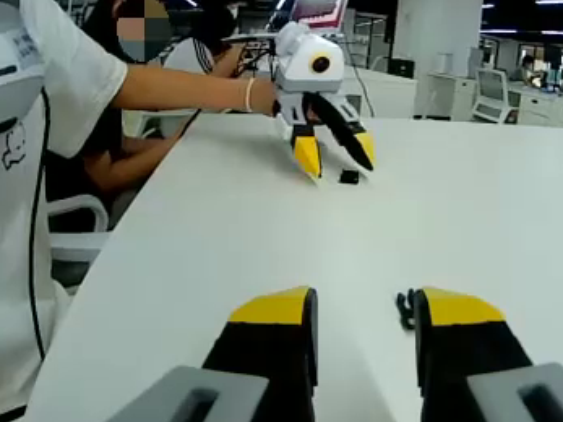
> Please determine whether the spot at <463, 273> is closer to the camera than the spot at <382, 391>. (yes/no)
No.
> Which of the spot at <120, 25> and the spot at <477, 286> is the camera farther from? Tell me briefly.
the spot at <120, 25>
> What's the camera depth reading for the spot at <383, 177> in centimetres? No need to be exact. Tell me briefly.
The depth is 37 cm.
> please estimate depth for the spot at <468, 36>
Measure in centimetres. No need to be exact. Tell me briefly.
Maybe 378 cm.
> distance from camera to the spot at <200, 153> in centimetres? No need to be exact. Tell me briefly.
Roughly 44 cm.
